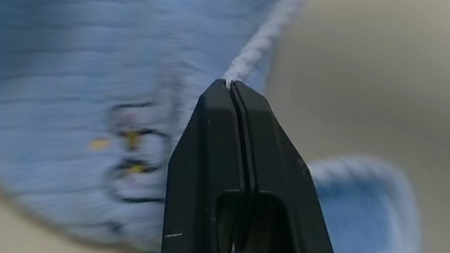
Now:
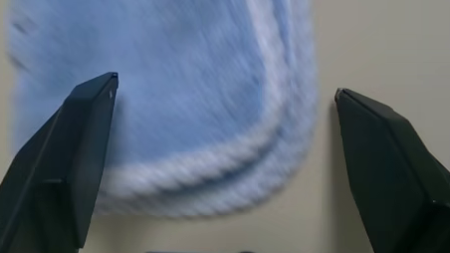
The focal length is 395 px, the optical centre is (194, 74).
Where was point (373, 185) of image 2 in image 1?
on the gripper
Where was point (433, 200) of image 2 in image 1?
on the gripper
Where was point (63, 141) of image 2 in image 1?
on the gripper
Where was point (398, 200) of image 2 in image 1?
on the gripper
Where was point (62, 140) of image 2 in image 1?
on the gripper
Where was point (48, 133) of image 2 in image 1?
on the gripper
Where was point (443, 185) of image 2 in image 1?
on the gripper
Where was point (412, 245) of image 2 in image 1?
on the gripper
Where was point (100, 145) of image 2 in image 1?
on the gripper
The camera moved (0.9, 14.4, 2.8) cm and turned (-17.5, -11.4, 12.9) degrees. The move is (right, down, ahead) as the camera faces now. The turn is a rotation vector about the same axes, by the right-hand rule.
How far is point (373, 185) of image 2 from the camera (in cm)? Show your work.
Same point in image 1: it moves with the camera, so can't triangulate
Depth by eye ≈ 9.8 cm
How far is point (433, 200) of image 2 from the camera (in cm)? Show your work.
Same point in image 1: it moves with the camera, so can't triangulate
Depth by eye ≈ 7.5 cm
